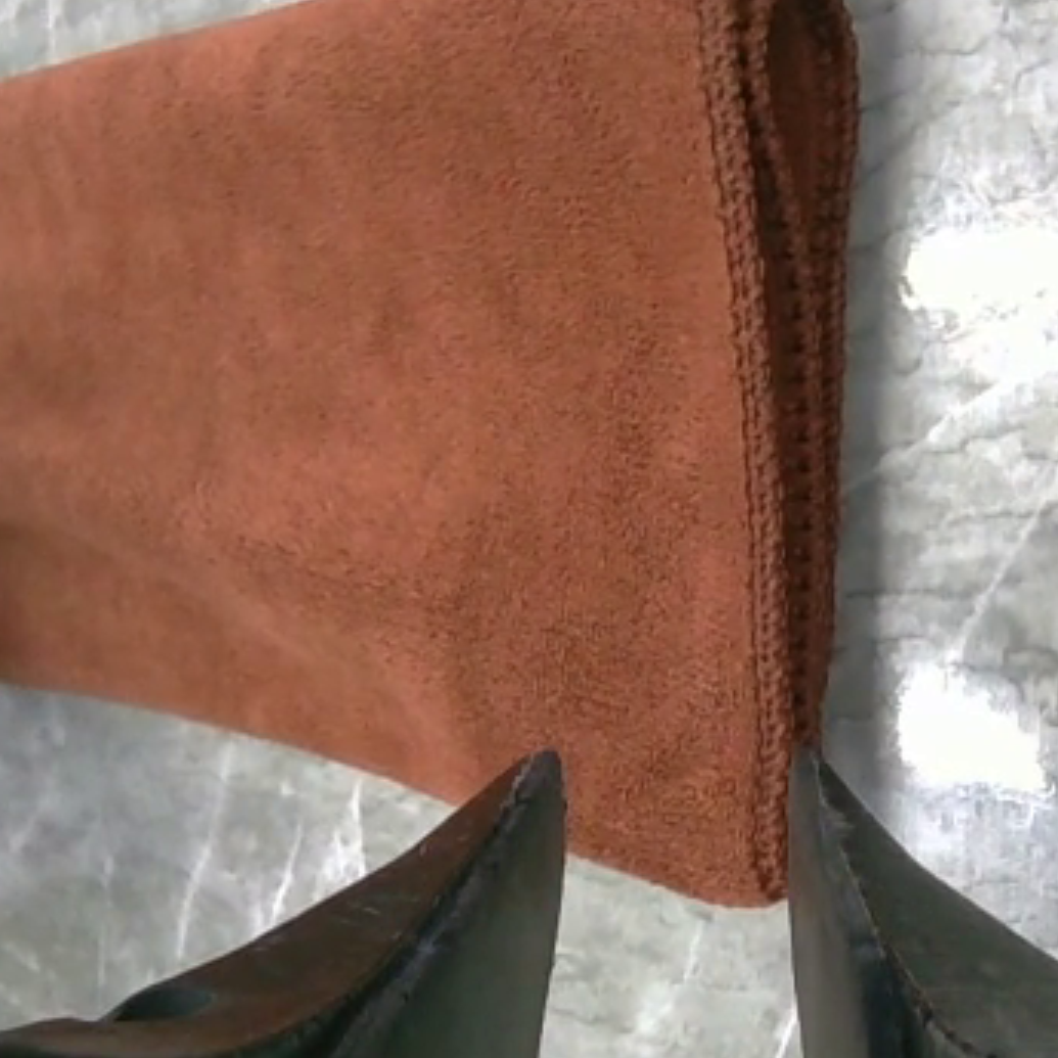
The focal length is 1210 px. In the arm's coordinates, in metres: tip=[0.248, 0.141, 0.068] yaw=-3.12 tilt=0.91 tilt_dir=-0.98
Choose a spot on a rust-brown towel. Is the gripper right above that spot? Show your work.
Rust-brown towel: at (345, 366)
Spot straight below the gripper: (891, 706)
Error right in the image ~ -0.108 m
Error up in the image ~ 0.058 m
Image right, in the arm's axes = (cos(yaw), sin(yaw)) = (cos(-3.12), sin(-3.12)) = (-1.000, -0.022)
Image up, in the arm's axes = (-sin(yaw), cos(yaw)) = (0.022, -1.000)
Move = error right * image right + error up * image up = -0.108 * (-1.000, -0.022) + 0.058 * (0.022, -1.000) = (0.109, -0.056) m
Target = tip + move = (0.248, 0.141) + (0.109, -0.056) = (0.357, 0.085) m
Distance to move = sqrt(0.109**2 + (-0.056)**2) = 0.123 m
Lined up (within 0.02 m)? 0.123 >= 0.02, so no
